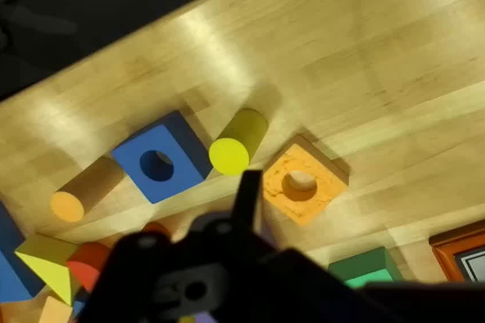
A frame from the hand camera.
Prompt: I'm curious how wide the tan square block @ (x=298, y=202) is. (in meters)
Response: 0.075 m

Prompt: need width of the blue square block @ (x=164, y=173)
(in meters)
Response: 0.083 m

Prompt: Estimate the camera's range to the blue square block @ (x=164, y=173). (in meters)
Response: 0.463 m

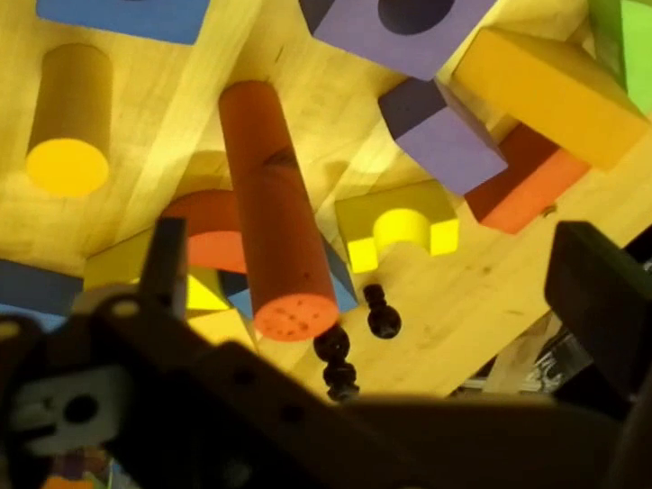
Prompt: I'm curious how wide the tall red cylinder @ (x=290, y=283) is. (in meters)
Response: 0.035 m

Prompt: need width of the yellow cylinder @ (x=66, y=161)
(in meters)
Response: 0.035 m

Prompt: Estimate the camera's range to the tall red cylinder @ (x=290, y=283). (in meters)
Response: 0.275 m

